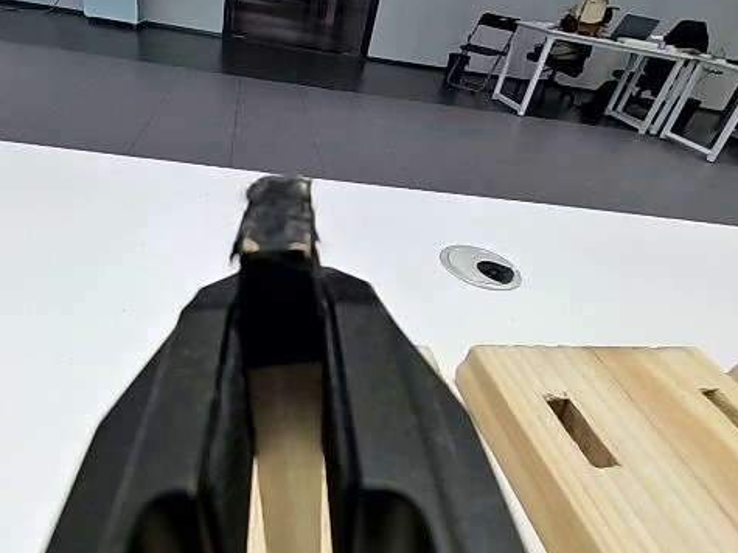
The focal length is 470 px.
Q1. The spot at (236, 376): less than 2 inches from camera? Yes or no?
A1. No.

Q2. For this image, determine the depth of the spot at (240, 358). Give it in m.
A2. 0.071

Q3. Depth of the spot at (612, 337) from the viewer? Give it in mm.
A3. 340

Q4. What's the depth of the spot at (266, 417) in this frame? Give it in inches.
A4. 3.1

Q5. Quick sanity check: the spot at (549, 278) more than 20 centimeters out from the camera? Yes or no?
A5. Yes.

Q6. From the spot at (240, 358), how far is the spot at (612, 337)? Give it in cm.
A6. 32.7

